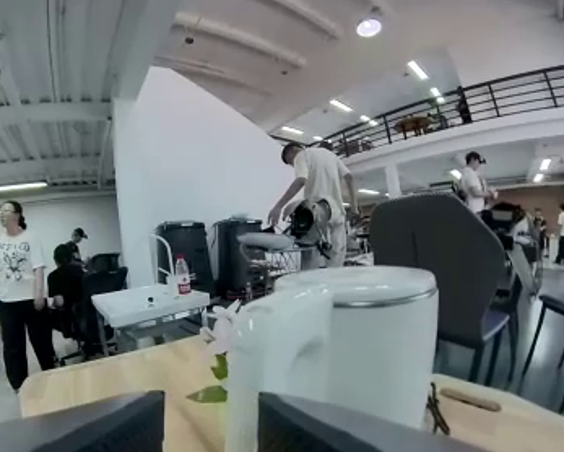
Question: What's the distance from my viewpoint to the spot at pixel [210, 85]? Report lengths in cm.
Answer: Approximately 643.1 cm.

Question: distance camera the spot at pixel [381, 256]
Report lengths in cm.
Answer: 84.8 cm from the camera.

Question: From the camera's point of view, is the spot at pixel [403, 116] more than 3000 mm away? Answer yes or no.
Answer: yes

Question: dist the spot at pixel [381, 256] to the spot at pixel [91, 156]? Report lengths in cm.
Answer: It's about 461.3 cm.

